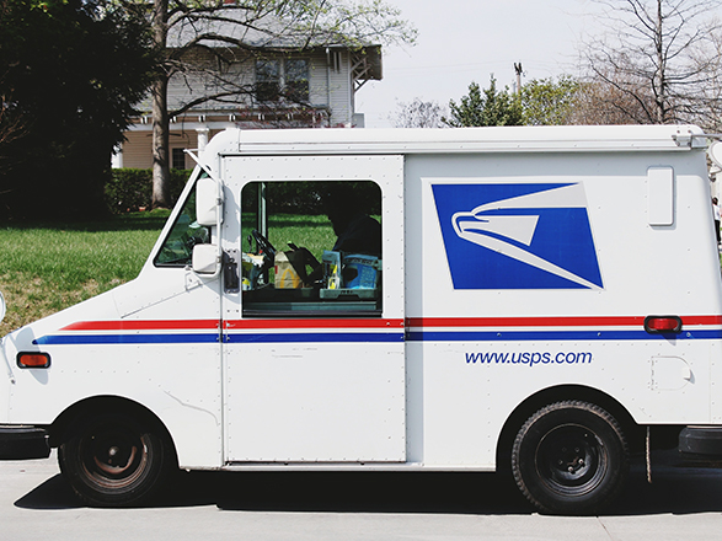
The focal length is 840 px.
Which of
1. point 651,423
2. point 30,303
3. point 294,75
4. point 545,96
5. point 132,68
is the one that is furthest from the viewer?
point 545,96

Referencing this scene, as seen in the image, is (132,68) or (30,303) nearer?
(30,303)

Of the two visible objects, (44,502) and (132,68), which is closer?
(44,502)

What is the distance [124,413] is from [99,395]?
0.21 m

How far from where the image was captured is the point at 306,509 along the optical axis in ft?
18.5

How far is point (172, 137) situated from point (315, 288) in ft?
117

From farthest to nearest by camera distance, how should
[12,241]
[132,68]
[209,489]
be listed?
[132,68]
[12,241]
[209,489]

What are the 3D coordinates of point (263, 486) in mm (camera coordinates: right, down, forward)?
(-717, 1598, 6228)

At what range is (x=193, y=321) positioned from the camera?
5330 millimetres

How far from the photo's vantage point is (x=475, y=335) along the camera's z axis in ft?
17.2

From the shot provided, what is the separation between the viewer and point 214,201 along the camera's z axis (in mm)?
5225

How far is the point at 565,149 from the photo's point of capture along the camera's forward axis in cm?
517

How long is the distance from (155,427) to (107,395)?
365 mm

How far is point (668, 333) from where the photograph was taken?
5.15 meters

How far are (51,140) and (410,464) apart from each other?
16.9m

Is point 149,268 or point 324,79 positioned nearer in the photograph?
point 149,268

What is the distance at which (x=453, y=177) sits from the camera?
5.27 meters

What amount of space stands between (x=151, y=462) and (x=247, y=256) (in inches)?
57.7

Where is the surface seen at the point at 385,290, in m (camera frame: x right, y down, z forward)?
(0.16, 0.13, 5.26)

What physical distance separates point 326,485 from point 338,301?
65.3 inches

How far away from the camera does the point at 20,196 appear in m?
20.1

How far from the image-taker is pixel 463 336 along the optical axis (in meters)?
5.24

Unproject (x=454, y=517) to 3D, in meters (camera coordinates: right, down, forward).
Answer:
(0.61, 1.61, 5.44)
